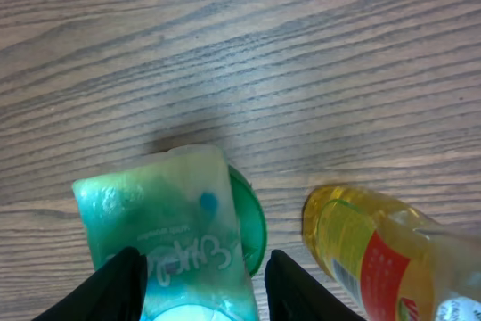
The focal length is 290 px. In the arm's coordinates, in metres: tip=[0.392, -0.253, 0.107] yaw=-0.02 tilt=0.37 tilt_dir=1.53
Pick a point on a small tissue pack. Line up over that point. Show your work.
Small tissue pack: pixel (161, 209)
Going straight down, the gripper lands at: (199, 263)
Gap right in the picture: about -0.011 m
Gap up in the picture: about 0.018 m
Picture right, in the arm's axes = (cos(yaw), sin(yaw)) = (cos(-0.02), sin(-0.02)) = (1.000, -0.020)
Picture up, in the arm's axes = (-sin(yaw), cos(yaw)) = (0.020, 1.000)
Move = gap right * picture right + gap up * picture up = -0.011 * (1.000, -0.020) + 0.018 * (0.020, 1.000) = (-0.011, 0.018) m
New position = tip + move = (0.392, -0.253) + (-0.011, 0.018) = (0.381, -0.235) m
Distance to move = sqrt((-0.011)^2 + 0.018^2) = 0.021 m
Lined up to begin with (within 0.02 m)? 0.021 >= 0.02, so no
